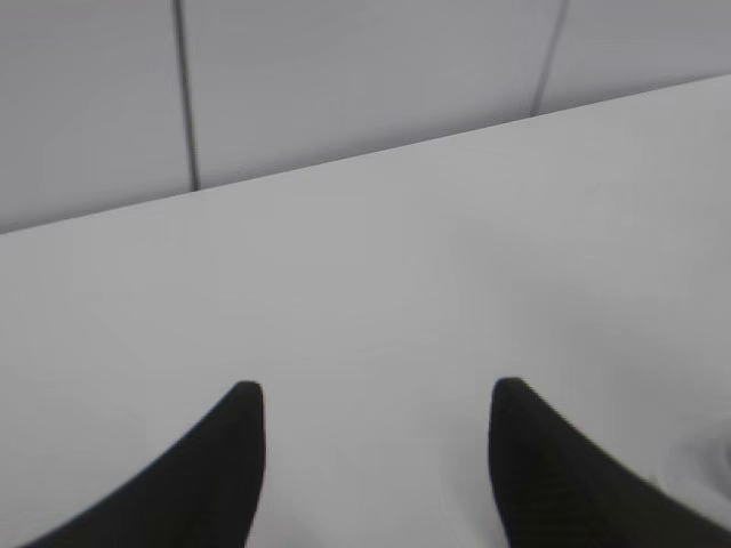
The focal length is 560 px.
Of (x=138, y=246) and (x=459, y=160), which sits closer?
(x=138, y=246)

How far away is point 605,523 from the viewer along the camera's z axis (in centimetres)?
7.9

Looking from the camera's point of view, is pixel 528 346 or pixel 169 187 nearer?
pixel 528 346

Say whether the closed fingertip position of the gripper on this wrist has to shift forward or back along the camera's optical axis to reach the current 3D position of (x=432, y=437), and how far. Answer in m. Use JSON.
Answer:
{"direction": "forward", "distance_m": 0.154}

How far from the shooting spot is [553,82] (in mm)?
603

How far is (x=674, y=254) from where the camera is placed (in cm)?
43.5

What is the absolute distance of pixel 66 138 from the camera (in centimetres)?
40.0

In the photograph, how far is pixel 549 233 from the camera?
431 millimetres

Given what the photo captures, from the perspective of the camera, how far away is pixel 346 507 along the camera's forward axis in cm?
24.1

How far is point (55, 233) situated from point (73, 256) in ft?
0.09

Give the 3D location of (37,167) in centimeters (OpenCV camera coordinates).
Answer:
(-23.5, -6.4, 40.1)

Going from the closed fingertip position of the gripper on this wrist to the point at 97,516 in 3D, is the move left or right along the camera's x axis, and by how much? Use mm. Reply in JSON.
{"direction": "left", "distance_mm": 37}

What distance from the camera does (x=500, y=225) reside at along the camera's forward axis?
0.43 m

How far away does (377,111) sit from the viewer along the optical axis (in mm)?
512

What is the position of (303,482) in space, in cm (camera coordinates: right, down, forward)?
(-2.9, 9.9, 24.7)

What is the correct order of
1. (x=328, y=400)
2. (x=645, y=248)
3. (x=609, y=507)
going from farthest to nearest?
(x=645, y=248)
(x=328, y=400)
(x=609, y=507)

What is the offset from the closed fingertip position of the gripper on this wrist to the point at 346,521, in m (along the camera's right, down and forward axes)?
(-0.012, 0.078, 0.116)

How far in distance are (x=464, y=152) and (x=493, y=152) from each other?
29 millimetres

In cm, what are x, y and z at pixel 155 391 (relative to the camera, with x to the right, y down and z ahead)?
(-10.6, 6.6, 27.9)

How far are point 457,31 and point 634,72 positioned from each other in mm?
274

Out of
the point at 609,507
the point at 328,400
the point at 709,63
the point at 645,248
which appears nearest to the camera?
the point at 609,507

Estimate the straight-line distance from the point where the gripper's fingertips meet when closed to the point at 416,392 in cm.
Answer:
18.1

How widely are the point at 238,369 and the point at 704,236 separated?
387 mm

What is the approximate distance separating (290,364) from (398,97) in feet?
1.00

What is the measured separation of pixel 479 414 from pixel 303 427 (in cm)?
9.0

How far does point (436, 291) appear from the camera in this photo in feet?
1.19

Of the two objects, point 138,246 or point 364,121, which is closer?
point 138,246
